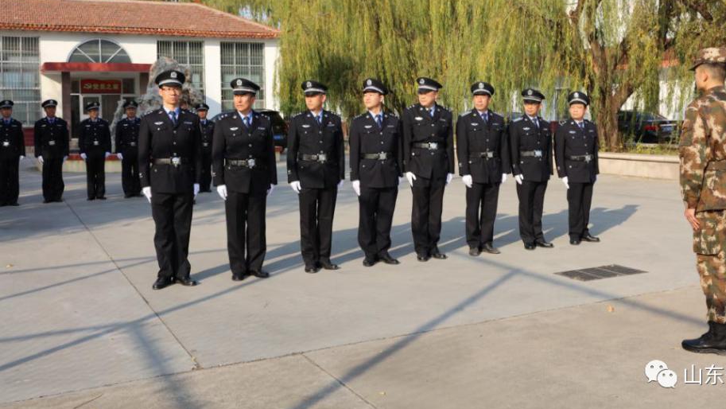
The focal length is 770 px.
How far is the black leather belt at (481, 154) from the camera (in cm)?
815.6
